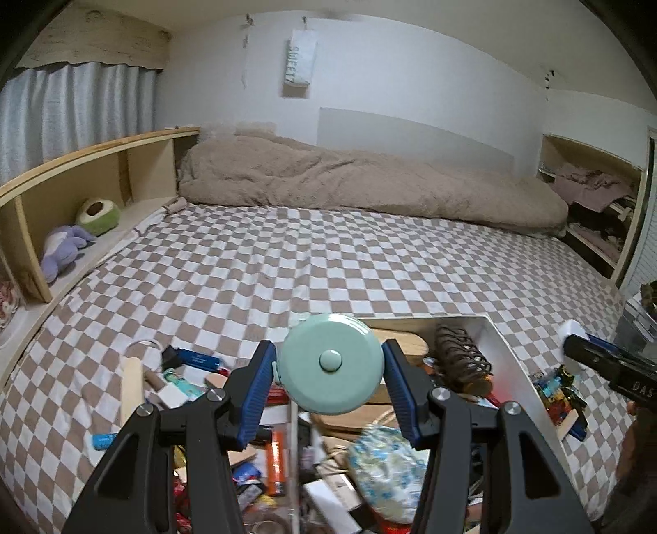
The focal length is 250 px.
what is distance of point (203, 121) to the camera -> about 964 millimetres
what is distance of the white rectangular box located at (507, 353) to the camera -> about 249 millimetres
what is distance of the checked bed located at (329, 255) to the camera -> about 637 millimetres
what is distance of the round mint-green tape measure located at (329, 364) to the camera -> about 102 millimetres
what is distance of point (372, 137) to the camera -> about 1060 millimetres
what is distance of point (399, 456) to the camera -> about 167 millimetres
